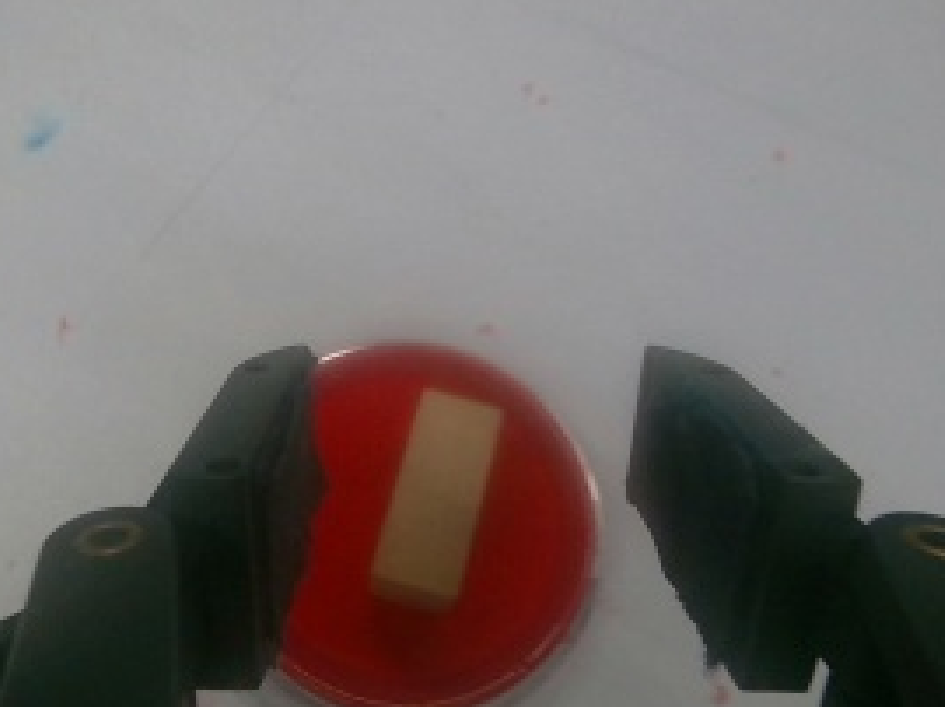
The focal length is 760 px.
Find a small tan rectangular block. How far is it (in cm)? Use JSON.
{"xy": [435, 498], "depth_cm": 13.1}
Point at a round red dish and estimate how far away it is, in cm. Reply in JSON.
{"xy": [537, 540], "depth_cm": 15.1}
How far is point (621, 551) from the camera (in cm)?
16.8
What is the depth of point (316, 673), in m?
0.138
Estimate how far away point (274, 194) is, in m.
0.201
